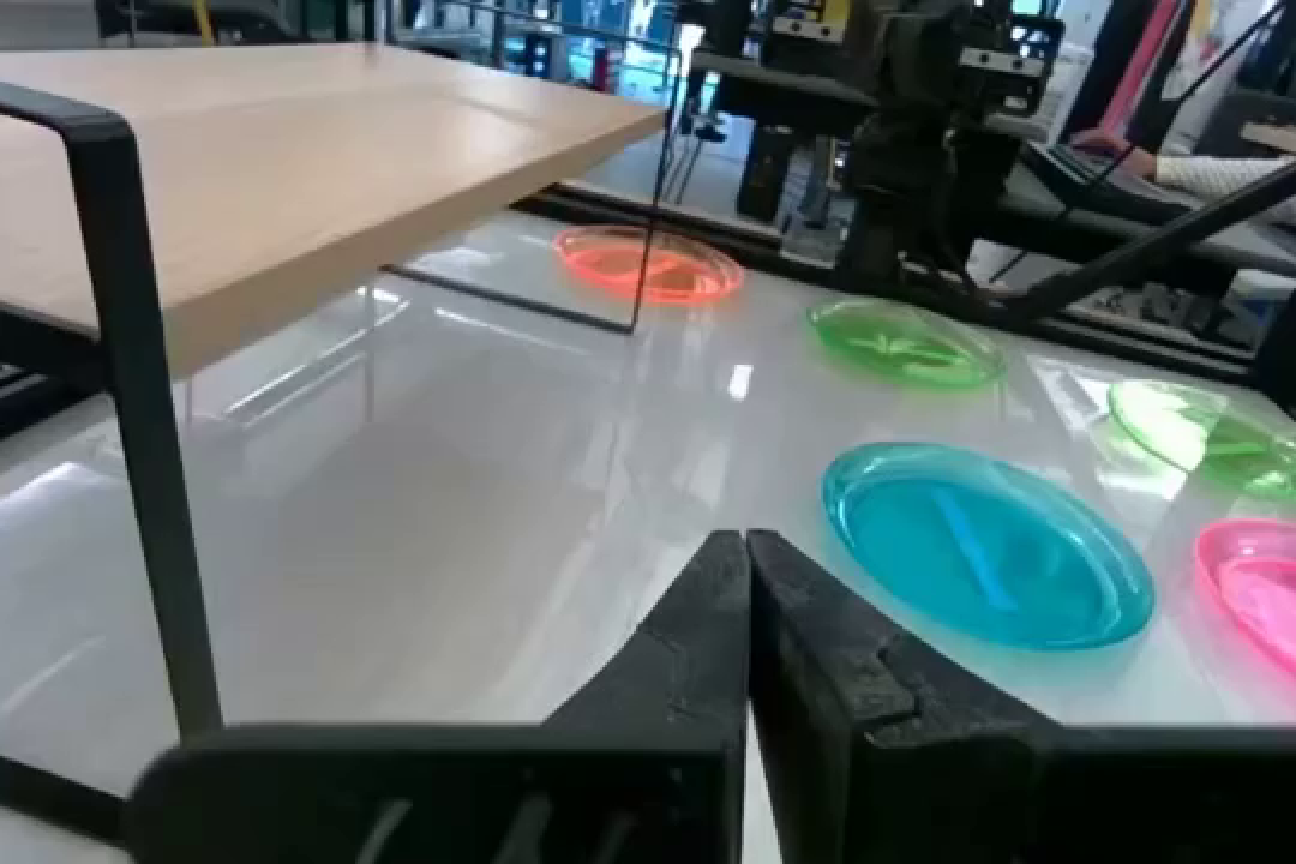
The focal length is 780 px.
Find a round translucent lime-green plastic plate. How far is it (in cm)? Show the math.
Position in the image: (910, 346)
Edge pixels: (810, 312), (999, 375)
Apparent size = √((999 − 810)² + (375 − 312)²) = 199 px
Real size ≈ 15.5 cm
Depth = focal length × real size ÷ apparent size = 780 × 15.5 ÷ 199 = 60.8 cm
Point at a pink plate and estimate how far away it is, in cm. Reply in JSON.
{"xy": [1294, 577], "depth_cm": 40.9}
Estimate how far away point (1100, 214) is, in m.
0.96
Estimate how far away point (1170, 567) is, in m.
0.41
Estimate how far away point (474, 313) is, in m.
0.53
